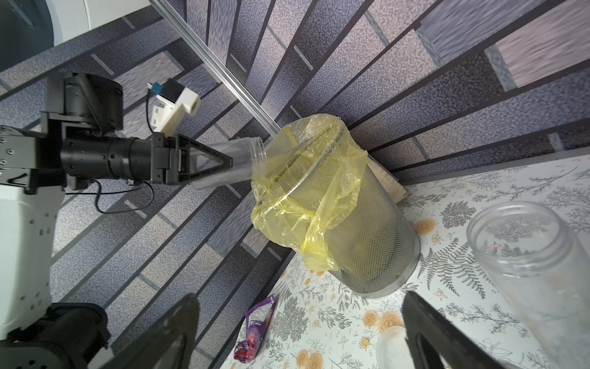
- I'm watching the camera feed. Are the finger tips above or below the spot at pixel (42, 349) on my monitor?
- Above
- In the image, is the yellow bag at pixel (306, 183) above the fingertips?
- Yes
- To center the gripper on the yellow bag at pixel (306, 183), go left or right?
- Right
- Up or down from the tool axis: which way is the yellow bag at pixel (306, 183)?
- Down
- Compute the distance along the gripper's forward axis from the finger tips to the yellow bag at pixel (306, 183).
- ~8.2 in
